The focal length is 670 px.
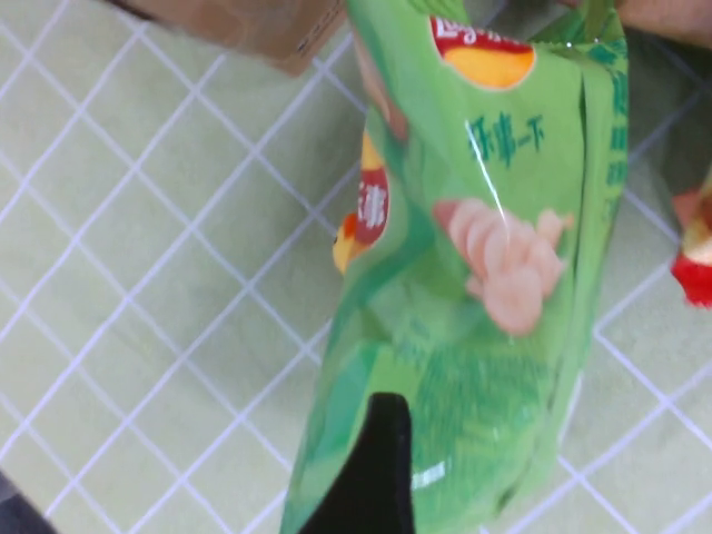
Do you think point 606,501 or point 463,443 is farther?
point 606,501

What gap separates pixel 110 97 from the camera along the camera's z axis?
32.5 cm

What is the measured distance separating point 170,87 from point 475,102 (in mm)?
198

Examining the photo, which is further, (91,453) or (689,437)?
(91,453)

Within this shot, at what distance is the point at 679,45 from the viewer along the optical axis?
25.3 centimetres

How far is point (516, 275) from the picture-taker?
170 millimetres

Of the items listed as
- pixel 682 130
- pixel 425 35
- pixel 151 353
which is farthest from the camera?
pixel 151 353

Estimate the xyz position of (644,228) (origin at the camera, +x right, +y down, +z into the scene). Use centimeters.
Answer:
(11.4, -1.9, 26.4)

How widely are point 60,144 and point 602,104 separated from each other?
0.261 meters

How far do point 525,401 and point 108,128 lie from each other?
0.245 m

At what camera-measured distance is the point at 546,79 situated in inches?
6.76

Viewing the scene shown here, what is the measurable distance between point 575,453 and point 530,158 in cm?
15.7

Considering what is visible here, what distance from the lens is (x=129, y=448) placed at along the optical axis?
13.47 inches

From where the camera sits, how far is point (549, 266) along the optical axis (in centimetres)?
17.4

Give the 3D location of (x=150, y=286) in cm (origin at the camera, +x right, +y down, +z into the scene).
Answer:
(-9.8, 0.5, 32.9)

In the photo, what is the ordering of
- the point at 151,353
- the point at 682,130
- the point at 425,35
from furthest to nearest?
the point at 151,353
the point at 682,130
the point at 425,35

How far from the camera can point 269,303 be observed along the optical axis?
1.027 feet

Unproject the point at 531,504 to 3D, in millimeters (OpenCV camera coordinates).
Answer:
(75, 96, 284)

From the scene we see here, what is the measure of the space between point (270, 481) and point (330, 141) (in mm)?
163

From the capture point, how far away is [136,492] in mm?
344

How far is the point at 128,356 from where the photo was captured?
337 millimetres

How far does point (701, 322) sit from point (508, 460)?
0.129m

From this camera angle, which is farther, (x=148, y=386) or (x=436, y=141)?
(x=148, y=386)
